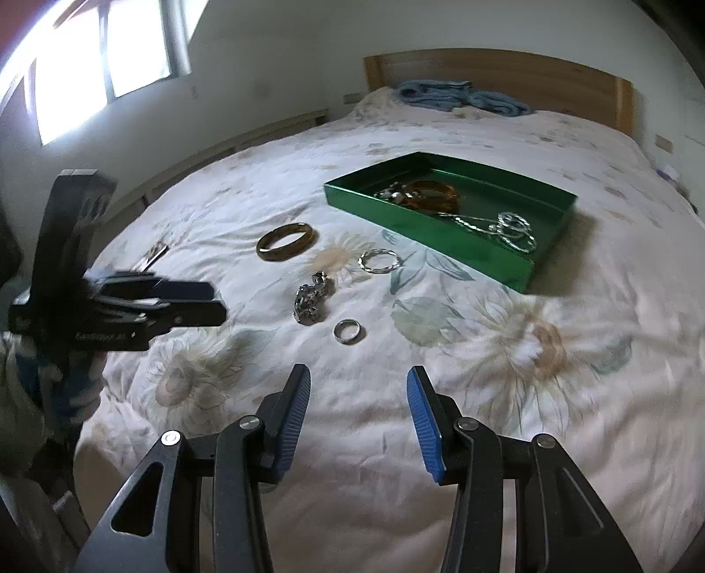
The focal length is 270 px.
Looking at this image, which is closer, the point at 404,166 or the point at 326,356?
the point at 326,356

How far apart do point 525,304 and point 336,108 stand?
234.0 centimetres

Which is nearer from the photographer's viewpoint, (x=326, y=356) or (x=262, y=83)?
(x=326, y=356)

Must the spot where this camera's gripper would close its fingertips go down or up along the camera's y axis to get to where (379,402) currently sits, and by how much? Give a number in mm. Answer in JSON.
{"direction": "down", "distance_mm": 25}

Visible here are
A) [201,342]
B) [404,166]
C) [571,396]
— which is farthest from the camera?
[404,166]

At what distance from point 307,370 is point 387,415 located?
64 millimetres

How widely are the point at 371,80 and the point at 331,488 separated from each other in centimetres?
219.0

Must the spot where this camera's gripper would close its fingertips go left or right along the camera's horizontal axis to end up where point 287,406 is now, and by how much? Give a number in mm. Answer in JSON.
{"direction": "left", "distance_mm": 26}

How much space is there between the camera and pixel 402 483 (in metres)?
0.118

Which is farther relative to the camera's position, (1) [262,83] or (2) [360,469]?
(1) [262,83]

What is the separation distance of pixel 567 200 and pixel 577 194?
0.107 metres

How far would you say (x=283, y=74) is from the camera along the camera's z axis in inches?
55.18

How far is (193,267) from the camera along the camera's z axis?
1.075 feet

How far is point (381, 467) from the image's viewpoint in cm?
12.7

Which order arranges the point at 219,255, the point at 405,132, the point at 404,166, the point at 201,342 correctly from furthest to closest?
the point at 405,132 > the point at 404,166 > the point at 219,255 > the point at 201,342

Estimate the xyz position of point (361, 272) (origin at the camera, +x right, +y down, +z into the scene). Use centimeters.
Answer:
(0.3, -2.7, 25.3)

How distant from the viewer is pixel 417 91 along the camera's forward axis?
1157 millimetres

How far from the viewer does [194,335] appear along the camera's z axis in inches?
9.15

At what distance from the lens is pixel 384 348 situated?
0.607ft

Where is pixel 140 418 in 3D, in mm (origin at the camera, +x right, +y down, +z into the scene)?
(-196, 106, 168)

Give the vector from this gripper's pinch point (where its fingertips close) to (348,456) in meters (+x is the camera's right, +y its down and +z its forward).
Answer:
(-0.007, 0.050, 0.004)

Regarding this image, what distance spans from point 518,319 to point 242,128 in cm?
183.3

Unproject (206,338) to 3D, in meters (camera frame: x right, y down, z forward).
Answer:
(-0.142, 0.035, 0.224)

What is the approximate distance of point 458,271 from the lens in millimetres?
233

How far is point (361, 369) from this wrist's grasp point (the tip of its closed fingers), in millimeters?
47

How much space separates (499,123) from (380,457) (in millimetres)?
1387

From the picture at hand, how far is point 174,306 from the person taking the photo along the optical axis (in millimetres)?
147
